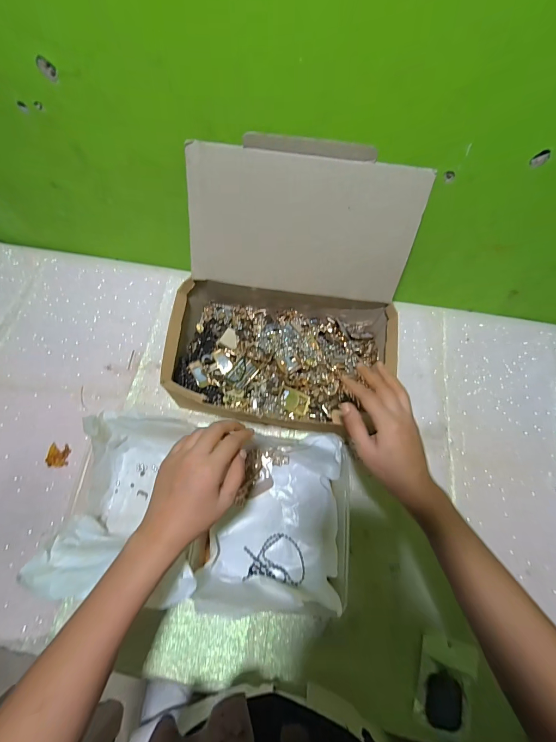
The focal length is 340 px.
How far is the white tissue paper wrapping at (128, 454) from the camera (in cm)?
45.5
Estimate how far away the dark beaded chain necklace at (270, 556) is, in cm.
46.7
